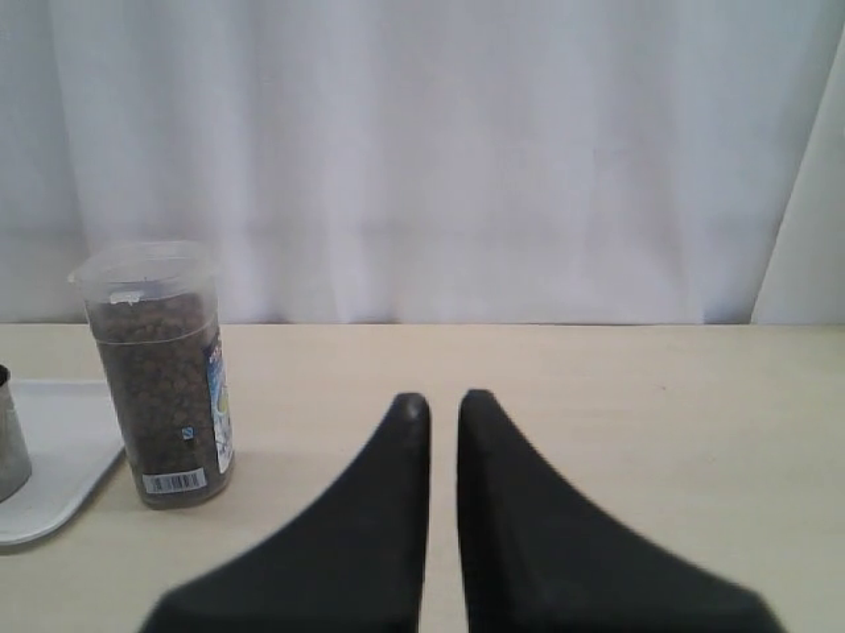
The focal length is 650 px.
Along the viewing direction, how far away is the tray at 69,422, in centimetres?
56 centimetres
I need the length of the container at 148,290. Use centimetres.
18 centimetres
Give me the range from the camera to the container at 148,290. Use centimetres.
40 centimetres
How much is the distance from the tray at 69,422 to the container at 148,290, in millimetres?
242 millimetres
